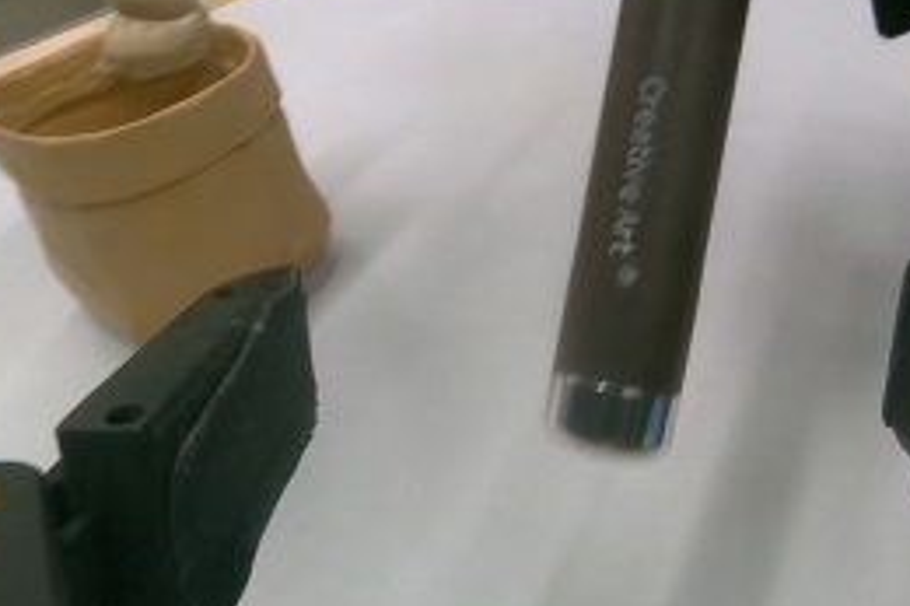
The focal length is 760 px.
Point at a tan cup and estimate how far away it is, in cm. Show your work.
Position in the image: (152, 162)
Endpoints: (35, 223), (282, 116)
Apparent span = √((282 − 35)² + (223 − 116)²) = 269 px
True span ≈ 7.1 cm
Depth = focal length × true span / apparent span = 760 × 7.1 / 269 = 20.1 cm
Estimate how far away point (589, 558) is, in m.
0.178
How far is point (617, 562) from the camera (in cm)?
17.8
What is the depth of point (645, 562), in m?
0.178
